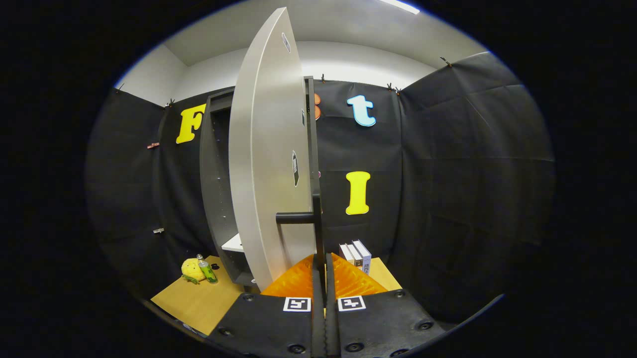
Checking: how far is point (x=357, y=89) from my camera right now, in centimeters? 93.8 centimeters
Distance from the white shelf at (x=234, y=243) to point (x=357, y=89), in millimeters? 1238 millimeters
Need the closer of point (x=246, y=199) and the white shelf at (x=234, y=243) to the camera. point (x=246, y=199)
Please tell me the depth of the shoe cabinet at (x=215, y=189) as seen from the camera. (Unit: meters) 0.485 meters
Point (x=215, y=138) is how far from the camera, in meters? 0.486 meters
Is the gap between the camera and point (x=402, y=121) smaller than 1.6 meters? yep
